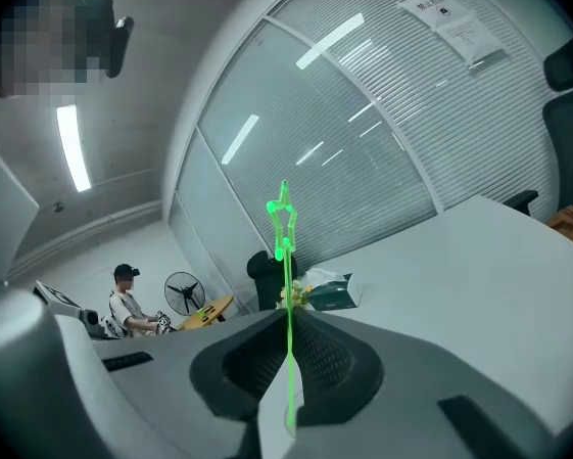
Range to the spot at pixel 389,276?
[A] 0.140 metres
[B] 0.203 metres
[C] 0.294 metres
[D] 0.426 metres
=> [D] 0.426 metres
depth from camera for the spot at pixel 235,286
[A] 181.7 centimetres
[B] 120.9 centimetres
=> [A] 181.7 centimetres
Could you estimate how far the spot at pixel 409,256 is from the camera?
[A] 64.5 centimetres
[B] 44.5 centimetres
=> [B] 44.5 centimetres
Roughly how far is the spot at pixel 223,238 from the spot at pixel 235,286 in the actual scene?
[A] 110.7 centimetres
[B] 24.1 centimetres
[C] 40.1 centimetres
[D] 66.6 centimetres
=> [D] 66.6 centimetres
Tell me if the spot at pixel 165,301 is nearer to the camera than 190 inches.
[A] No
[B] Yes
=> [B] Yes
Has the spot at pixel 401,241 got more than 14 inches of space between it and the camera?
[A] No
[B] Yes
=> [B] Yes
